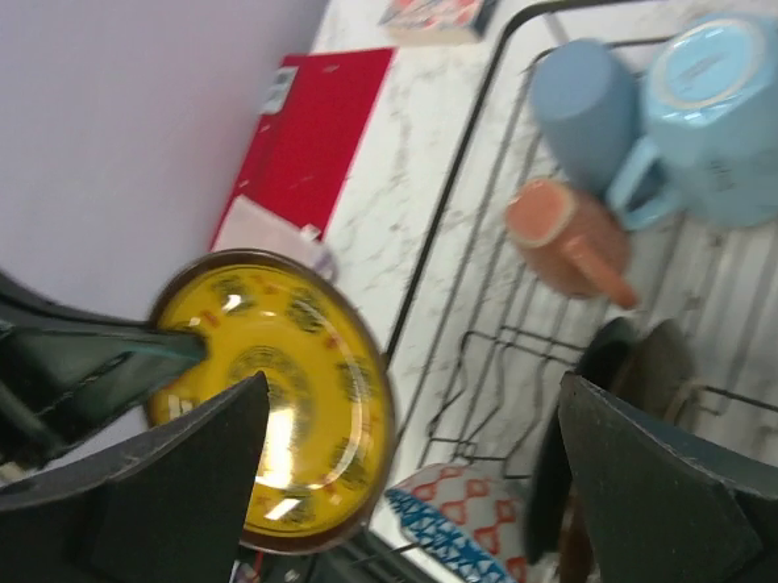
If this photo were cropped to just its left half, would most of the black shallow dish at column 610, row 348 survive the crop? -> No.
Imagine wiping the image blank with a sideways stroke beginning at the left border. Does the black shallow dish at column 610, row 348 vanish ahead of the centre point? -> No.
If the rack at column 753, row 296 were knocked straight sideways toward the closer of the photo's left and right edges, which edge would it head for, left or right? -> Right.
